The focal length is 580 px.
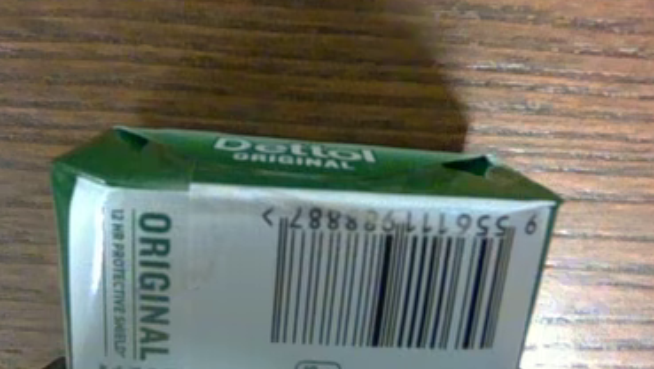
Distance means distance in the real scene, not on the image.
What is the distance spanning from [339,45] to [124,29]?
31mm

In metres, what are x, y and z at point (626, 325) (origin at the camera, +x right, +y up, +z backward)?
(0.051, -0.024, -0.106)

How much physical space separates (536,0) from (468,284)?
46 millimetres

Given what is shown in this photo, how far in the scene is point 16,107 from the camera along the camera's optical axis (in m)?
0.08

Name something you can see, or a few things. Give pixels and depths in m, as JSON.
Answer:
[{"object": "packet", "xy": [296, 286], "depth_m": 0.062}]

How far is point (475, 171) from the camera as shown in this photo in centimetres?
7.6

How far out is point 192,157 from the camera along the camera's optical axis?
0.221 feet

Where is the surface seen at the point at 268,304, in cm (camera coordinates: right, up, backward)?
(-0.7, -1.3, -6.2)

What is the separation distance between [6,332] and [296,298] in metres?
0.06

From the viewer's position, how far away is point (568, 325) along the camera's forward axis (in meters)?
0.10

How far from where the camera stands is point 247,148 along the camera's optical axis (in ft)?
0.24

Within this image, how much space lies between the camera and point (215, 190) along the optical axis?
5.8cm

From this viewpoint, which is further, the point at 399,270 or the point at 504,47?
the point at 504,47

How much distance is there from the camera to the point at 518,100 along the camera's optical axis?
3.58 inches

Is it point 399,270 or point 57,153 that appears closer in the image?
point 399,270

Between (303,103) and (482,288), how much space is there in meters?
0.04

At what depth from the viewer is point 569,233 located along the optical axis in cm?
9.8
